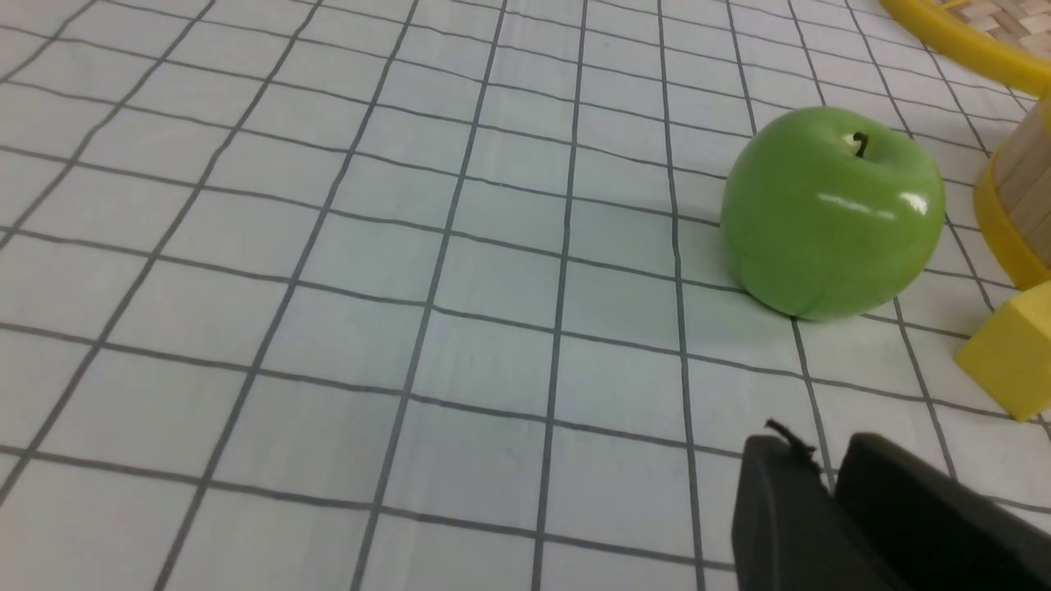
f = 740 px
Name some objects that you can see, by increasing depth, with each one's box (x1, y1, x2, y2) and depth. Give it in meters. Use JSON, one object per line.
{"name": "green apple", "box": [721, 107, 945, 320], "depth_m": 0.257}
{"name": "yellow basket", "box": [880, 0, 1051, 96], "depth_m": 0.488}

